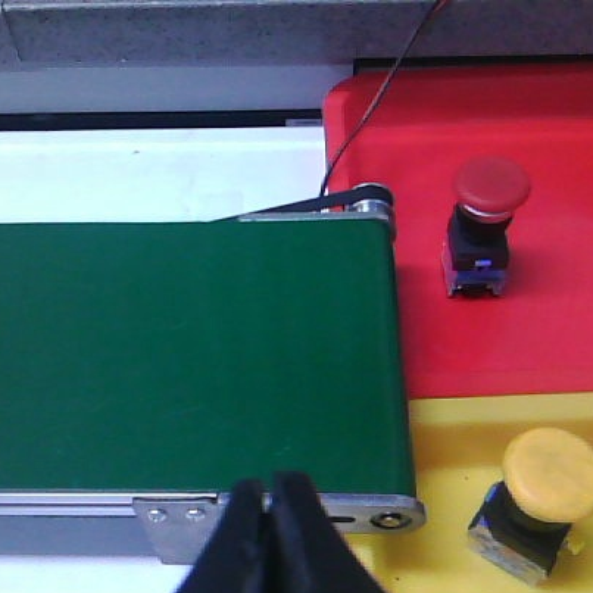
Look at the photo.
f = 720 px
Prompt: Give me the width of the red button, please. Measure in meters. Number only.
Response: 0.036

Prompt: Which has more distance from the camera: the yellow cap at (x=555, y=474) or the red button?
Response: red button

